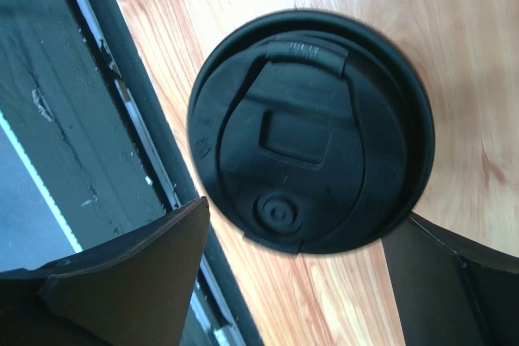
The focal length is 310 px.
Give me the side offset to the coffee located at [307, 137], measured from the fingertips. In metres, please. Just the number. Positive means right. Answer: 0.005
